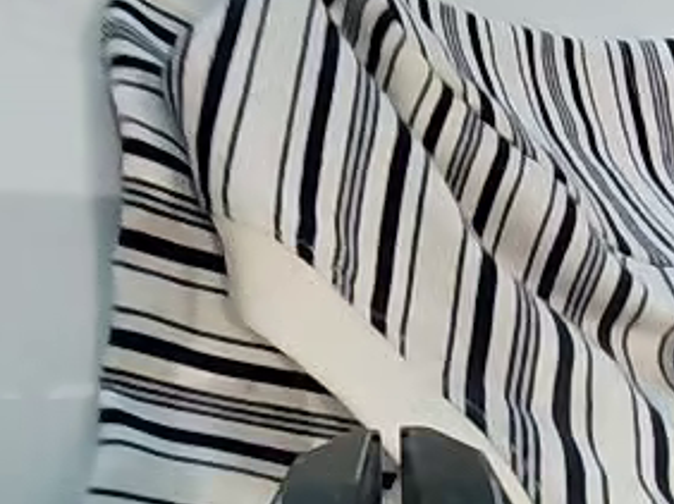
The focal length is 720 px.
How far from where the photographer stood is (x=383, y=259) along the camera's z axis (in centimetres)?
16.6

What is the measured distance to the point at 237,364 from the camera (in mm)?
149

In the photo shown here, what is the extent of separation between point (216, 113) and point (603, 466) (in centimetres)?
11.5

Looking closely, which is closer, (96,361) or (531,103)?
(96,361)

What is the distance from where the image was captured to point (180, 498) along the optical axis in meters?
0.133

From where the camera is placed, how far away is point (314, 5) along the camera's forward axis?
189 millimetres

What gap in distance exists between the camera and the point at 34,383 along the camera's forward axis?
140 millimetres

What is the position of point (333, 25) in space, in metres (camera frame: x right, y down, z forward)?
(0.000, -0.052, 0.189)

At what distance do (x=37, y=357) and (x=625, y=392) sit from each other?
131mm

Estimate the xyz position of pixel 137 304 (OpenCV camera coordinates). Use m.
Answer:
(-0.040, 0.011, 0.151)

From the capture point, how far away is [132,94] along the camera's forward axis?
17.1 centimetres

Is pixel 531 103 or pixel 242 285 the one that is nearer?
pixel 242 285

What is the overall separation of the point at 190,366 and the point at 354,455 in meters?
0.069

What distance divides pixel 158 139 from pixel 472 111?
7.9 cm

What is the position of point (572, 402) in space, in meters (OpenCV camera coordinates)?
(0.055, 0.034, 0.163)

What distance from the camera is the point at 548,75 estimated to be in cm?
22.2

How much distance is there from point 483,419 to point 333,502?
0.085 meters

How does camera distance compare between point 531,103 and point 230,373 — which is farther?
point 531,103

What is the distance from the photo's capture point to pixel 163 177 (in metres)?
0.163

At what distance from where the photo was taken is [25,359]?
142mm

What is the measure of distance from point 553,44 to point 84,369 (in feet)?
0.542
